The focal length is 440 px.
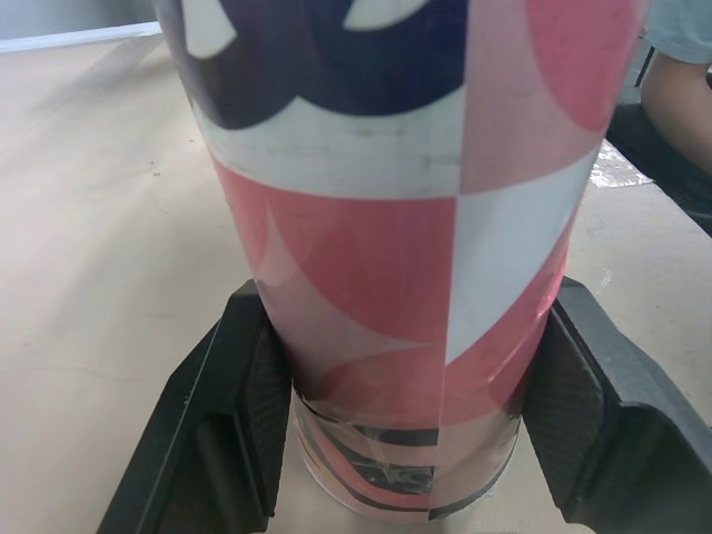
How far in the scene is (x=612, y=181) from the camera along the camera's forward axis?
0.621ft

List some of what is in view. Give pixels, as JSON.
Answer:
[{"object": "tube", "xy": [412, 279]}]

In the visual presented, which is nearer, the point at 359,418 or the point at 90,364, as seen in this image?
the point at 359,418

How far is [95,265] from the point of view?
0.616 feet

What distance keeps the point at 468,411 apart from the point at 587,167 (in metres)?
0.038

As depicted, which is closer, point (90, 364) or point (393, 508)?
point (393, 508)

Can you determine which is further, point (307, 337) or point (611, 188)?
point (611, 188)

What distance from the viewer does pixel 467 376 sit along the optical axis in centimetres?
6.0

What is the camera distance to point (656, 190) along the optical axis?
18.1 cm

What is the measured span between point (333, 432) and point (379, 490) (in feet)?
0.056

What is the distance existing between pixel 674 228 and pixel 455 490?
138 millimetres

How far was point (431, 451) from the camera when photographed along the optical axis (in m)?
0.070

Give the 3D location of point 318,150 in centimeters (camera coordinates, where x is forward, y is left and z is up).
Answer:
(5.1, 0.5, 1.3)

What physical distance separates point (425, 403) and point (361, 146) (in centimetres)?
3.7

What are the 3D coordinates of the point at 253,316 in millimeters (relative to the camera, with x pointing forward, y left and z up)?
(69, 17, -8)

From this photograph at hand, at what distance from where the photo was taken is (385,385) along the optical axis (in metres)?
0.061

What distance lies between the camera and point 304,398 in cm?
7.6

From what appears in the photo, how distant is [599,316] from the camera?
6.6cm
